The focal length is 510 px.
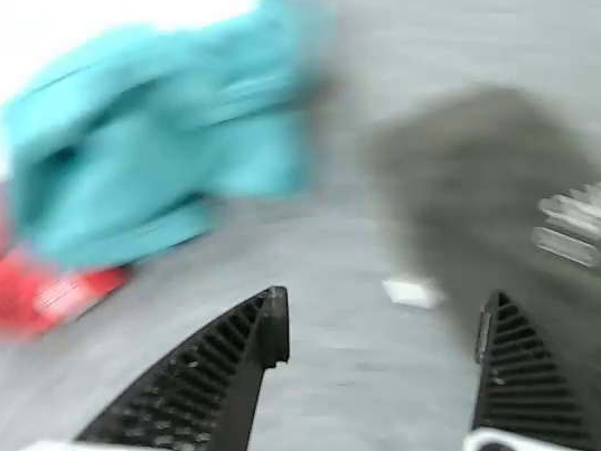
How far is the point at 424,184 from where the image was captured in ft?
0.960

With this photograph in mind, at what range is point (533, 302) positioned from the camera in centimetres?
27.5

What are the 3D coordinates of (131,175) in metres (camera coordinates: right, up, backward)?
(-0.082, 0.024, -0.247)

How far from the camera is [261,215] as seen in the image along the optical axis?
0.951 ft

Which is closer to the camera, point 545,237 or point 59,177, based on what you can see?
point 59,177

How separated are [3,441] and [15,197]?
5.03 inches

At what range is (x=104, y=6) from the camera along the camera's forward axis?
323 mm

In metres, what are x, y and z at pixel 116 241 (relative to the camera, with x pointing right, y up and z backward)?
(-0.092, -0.008, -0.259)

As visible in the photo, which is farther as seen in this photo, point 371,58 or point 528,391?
point 371,58

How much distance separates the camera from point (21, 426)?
266 mm

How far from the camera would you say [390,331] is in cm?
27.3

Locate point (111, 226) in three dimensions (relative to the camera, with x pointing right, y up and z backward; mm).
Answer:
(-93, 0, -251)

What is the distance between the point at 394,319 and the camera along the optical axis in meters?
0.274

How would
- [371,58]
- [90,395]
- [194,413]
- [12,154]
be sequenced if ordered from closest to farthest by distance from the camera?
[194,413]
[12,154]
[90,395]
[371,58]

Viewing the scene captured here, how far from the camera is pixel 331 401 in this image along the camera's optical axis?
0.869 ft

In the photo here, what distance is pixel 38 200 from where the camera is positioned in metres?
0.241

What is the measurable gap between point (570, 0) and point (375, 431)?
0.949 feet

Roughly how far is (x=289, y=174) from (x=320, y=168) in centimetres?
2.0

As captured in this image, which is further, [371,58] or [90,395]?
[371,58]

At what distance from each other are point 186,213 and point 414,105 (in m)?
0.149

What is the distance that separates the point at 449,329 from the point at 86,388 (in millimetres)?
192

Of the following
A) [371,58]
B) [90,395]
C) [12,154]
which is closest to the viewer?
[12,154]

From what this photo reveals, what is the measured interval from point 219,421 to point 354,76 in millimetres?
261
